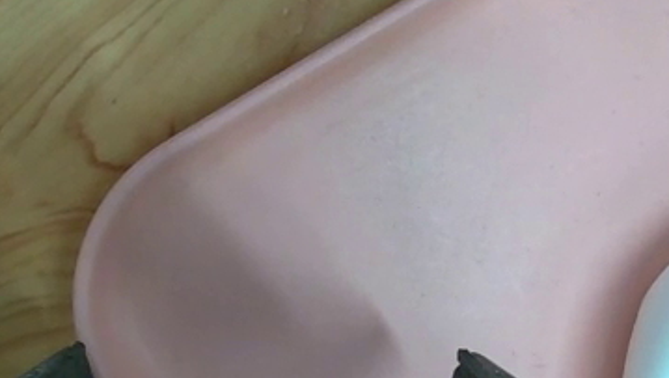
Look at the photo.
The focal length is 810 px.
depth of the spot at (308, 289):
0.166 metres.
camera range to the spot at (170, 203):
0.159 metres.
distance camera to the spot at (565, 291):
0.178 metres.
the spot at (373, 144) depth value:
0.167 metres.
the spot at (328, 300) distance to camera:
0.167 metres.
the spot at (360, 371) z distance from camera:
0.169 metres.
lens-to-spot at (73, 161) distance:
0.155 metres.
